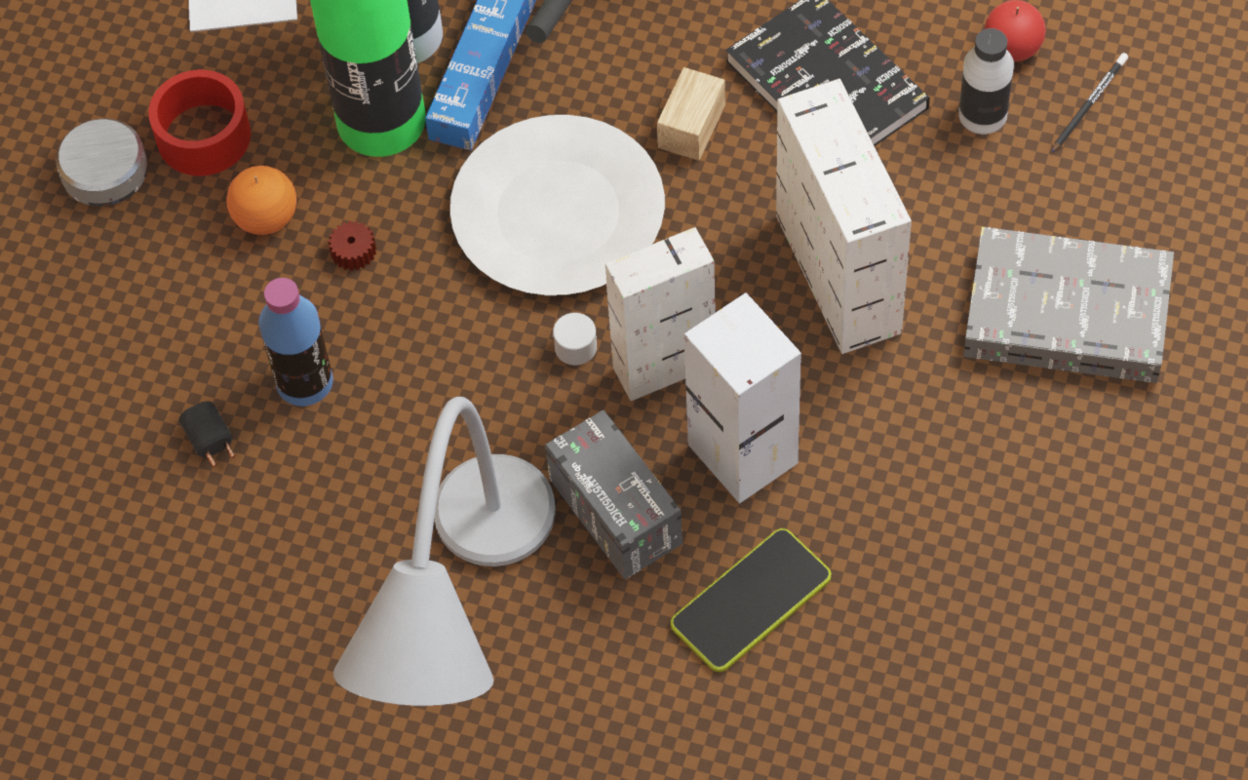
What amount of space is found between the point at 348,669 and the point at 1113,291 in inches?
34.11

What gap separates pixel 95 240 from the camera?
9.459ft

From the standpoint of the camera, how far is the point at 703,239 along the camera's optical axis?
285.8cm

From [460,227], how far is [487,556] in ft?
1.156

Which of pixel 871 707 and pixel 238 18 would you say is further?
pixel 238 18

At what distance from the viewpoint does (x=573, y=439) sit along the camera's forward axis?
8.783ft

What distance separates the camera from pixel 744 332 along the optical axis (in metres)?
2.571

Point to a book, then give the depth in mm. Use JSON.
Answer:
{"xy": [824, 56], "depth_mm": 2934}

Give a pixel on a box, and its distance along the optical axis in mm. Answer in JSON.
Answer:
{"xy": [742, 397], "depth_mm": 2549}

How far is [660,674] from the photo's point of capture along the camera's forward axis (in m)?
2.635

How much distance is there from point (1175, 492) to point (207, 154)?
974mm

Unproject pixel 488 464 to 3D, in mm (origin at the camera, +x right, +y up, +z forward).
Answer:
(-118, -65, 2616)

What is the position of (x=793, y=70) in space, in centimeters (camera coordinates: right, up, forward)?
(16.6, 31.3, 292.7)

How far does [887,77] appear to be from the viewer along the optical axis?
2.919m

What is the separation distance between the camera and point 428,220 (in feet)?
9.448

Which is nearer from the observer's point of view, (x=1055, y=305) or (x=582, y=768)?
(x=582, y=768)

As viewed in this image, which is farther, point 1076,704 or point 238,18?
point 238,18

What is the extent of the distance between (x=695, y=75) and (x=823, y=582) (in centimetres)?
54.2

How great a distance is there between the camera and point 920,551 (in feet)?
8.810
